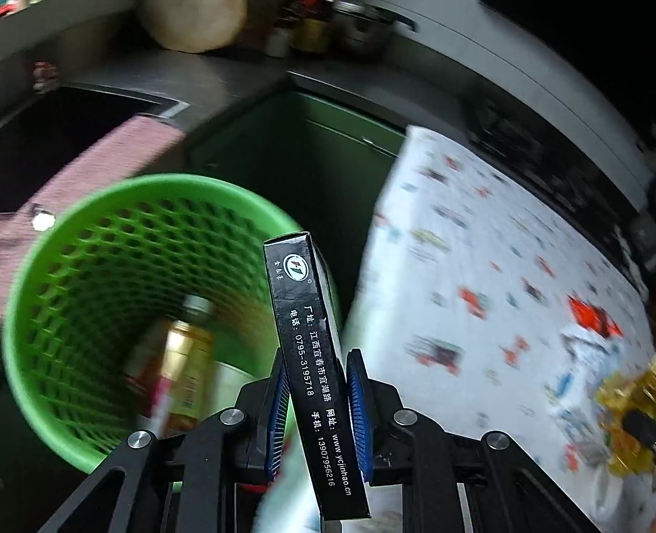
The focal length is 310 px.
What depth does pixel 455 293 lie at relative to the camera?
297mm

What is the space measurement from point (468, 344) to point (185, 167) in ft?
1.390

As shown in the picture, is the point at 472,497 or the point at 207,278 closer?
the point at 472,497

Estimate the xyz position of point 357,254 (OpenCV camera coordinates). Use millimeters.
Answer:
(90, -38, 926)

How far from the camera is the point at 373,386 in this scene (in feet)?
0.307

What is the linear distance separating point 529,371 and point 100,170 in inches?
20.90

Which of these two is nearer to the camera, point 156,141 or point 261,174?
point 156,141

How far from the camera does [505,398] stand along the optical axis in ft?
0.781

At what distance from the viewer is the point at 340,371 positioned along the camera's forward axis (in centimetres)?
10.1

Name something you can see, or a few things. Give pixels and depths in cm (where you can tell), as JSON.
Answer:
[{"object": "slim black box", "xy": [311, 372], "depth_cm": 9.8}, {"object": "pink towel", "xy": [67, 192], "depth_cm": 24.2}, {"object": "bottle", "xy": [182, 357], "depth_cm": 29.8}, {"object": "green mesh bin", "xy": [67, 307]}]

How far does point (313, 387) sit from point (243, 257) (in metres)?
0.240

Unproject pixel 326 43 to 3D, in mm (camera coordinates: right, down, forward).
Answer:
(0, -619, 694)

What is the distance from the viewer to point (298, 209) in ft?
2.863

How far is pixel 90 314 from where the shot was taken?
25.9cm

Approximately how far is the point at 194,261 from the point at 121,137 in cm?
20.3

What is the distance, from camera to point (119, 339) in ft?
1.053

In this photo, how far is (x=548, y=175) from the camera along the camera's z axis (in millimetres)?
698

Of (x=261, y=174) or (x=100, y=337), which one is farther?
(x=261, y=174)
